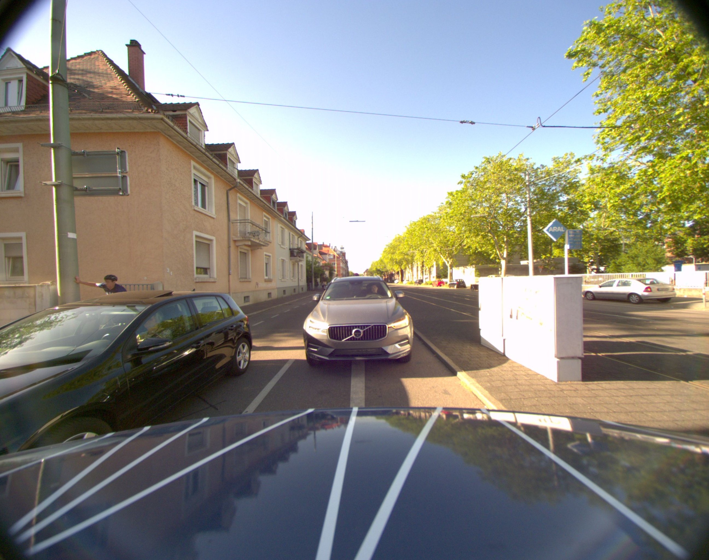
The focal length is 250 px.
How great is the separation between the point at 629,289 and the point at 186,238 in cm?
2298

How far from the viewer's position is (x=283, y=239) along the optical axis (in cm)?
2504

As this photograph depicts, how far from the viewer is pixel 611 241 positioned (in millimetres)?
41647

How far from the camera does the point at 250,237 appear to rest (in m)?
14.4

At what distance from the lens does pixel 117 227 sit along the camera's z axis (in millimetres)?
9199

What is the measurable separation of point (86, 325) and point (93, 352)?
1014 millimetres

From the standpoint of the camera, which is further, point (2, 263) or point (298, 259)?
point (298, 259)

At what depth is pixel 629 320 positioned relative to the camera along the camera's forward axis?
819 centimetres

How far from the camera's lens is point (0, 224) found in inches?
363

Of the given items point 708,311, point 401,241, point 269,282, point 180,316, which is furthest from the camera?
point 401,241

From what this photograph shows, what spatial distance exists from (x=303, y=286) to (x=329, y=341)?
2929 centimetres

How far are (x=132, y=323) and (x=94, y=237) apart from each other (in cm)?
1012

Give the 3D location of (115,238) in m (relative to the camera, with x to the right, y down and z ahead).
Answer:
(-8.90, -1.64, 9.20)

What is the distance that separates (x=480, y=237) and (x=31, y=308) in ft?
116

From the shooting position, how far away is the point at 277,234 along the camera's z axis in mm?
22572

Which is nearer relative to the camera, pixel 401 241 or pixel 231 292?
pixel 231 292

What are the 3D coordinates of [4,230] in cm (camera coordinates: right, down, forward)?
(-1301, -193, 922)

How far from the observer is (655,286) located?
13165mm

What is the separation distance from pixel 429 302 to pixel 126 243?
48.3ft

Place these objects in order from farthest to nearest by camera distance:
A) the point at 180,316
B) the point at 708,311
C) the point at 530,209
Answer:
the point at 530,209, the point at 708,311, the point at 180,316

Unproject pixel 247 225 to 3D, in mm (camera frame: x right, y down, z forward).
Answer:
(-7222, -3845, 16615)

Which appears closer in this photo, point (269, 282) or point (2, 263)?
point (2, 263)

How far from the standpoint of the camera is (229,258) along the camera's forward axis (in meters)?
13.9
